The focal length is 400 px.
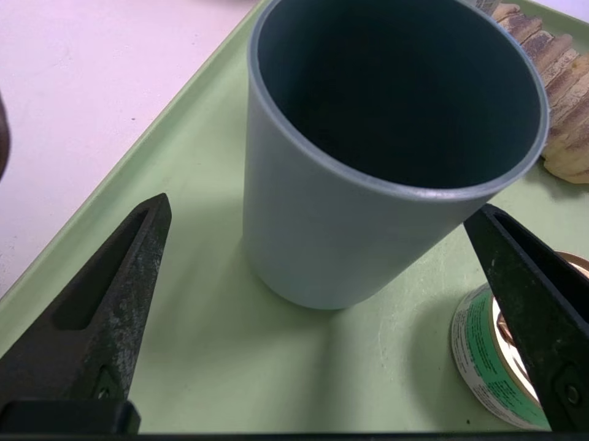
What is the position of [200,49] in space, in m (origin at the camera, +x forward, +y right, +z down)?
(0.237, -0.057, -0.103)

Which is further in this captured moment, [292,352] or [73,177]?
[73,177]

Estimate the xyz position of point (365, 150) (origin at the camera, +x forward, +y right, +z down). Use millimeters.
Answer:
(155, 28, -27)

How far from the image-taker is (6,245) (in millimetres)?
166

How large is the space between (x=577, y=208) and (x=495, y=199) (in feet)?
0.158

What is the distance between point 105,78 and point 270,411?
19.2 cm

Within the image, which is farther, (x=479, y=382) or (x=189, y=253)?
(x=189, y=253)

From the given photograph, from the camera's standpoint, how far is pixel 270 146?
0.087 m

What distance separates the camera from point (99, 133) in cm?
19.9

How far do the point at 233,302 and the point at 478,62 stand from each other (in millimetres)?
123

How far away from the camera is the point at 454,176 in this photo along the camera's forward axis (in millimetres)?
122

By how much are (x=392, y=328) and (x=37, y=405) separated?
0.138 meters

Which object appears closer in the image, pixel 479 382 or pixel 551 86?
pixel 479 382

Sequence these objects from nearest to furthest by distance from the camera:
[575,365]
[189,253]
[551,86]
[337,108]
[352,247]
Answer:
1. [575,365]
2. [352,247]
3. [337,108]
4. [189,253]
5. [551,86]

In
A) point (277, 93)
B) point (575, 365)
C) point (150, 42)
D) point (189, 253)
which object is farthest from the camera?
point (150, 42)

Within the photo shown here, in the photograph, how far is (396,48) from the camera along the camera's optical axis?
122 mm

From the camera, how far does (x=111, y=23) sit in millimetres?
238

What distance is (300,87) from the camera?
0.433ft

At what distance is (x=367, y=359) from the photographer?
0.531 ft

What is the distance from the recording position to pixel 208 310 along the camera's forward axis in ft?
0.533

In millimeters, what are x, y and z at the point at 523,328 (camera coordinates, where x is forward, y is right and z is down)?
(95, 55, 26)

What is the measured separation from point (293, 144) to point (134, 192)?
0.128 m

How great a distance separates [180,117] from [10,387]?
16.4cm
